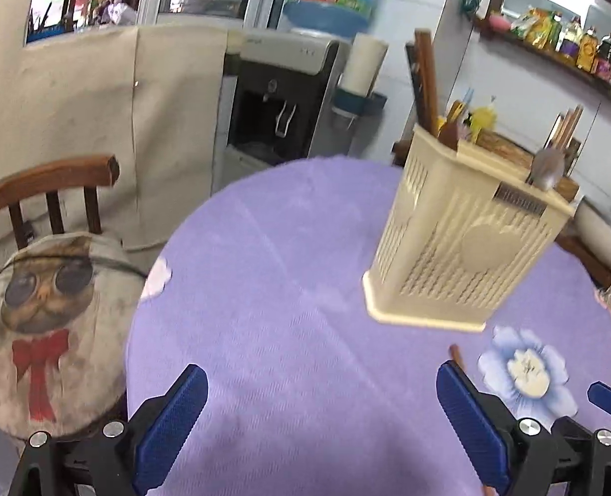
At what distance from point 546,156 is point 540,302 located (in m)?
0.243

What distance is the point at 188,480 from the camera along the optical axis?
0.411ft

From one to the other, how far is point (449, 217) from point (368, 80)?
2.206 ft

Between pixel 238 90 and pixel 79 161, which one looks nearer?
pixel 79 161

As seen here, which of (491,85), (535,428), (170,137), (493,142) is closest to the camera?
(535,428)

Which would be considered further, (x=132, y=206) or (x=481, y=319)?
(x=132, y=206)

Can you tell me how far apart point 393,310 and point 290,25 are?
0.942 m

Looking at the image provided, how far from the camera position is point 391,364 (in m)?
0.220

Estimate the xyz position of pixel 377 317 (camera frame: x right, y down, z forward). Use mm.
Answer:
(62, 60, 255)

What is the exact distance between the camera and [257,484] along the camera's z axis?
0.133 m

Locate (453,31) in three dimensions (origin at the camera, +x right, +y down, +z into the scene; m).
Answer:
(0.479, -0.758, 0.761)

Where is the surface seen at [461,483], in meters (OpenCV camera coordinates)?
(0.105, 0.157, 0.141)

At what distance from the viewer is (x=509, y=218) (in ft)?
0.610

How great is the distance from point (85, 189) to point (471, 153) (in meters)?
0.523

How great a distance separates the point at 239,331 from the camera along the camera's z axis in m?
0.220

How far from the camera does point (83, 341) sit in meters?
0.278

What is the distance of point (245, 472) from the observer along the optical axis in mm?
137

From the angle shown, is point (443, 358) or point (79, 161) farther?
point (79, 161)

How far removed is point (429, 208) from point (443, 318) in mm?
122

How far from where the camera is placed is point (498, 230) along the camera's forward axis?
0.193 m

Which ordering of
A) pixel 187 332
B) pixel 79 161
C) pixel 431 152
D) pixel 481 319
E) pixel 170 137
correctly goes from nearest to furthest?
pixel 431 152 → pixel 187 332 → pixel 481 319 → pixel 79 161 → pixel 170 137

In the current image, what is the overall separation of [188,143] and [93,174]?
556 millimetres

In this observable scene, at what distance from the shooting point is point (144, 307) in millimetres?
217
